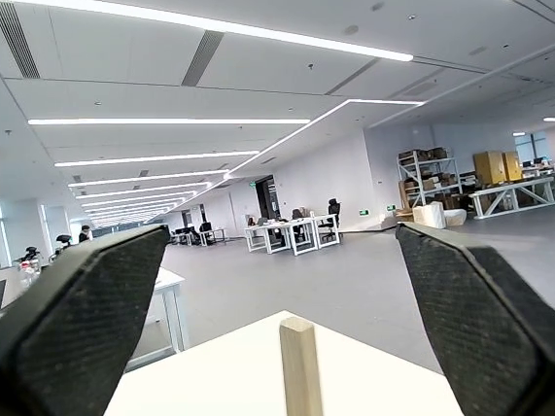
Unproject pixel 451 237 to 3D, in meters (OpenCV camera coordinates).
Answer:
(0.044, 0.008, 0.075)

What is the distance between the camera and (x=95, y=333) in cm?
6.3

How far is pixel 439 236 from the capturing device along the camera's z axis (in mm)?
76

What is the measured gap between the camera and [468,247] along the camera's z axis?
68 millimetres

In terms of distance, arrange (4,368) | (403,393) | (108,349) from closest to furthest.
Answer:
(4,368), (108,349), (403,393)

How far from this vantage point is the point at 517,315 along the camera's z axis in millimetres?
52

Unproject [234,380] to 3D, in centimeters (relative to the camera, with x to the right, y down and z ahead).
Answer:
(-9.1, 36.7, 62.0)

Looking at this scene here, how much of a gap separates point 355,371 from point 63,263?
62.0 cm

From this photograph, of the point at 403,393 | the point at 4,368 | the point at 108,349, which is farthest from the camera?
the point at 403,393

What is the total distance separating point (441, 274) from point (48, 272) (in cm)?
9.0

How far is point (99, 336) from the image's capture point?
6.4cm

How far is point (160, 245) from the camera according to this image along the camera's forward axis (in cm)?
9.4

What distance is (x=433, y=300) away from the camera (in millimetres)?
79

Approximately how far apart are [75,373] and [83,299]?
14 millimetres

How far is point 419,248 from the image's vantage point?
84 mm

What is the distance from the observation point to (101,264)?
0.065 meters

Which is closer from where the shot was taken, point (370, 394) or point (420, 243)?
point (420, 243)

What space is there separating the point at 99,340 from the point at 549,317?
88 mm

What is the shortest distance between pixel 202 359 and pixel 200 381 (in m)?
0.109

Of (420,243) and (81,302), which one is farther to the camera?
(420,243)

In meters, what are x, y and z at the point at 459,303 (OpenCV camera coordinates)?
(0.042, 0.022, 0.068)

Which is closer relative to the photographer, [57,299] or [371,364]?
[57,299]
